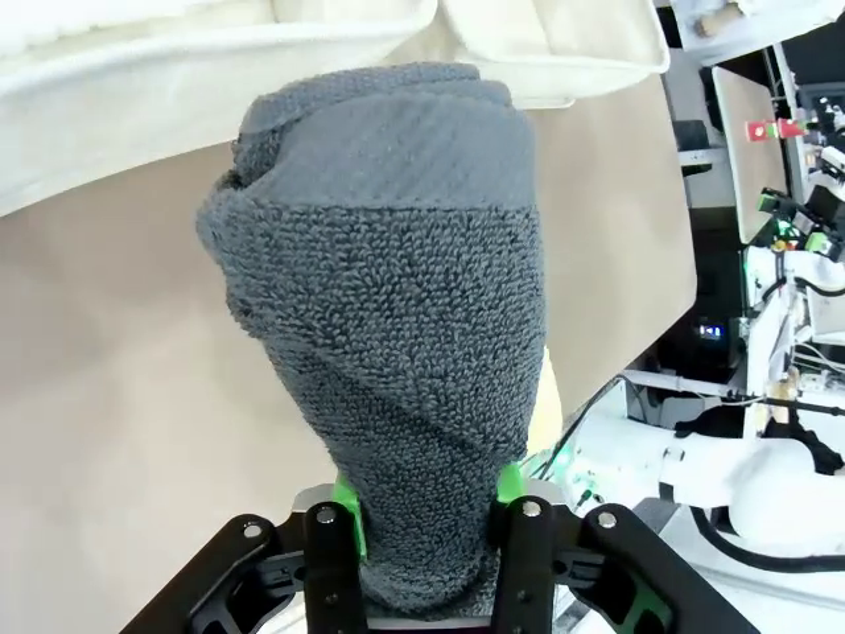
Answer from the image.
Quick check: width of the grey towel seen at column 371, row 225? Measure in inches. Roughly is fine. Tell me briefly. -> My estimate is 2 inches.
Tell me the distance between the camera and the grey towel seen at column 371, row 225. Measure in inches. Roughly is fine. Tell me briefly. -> The depth is 3 inches.
